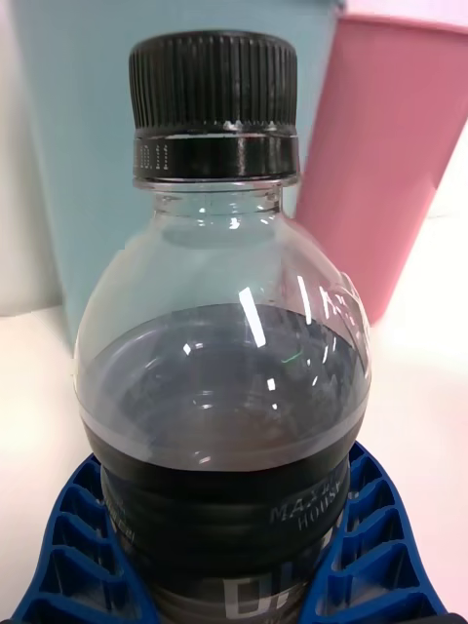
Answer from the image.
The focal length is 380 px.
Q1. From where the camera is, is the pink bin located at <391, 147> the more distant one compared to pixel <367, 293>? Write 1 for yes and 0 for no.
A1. 0

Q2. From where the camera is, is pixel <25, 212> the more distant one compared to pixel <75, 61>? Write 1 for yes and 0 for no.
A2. 1

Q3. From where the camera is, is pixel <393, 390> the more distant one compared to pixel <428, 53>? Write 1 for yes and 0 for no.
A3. 1

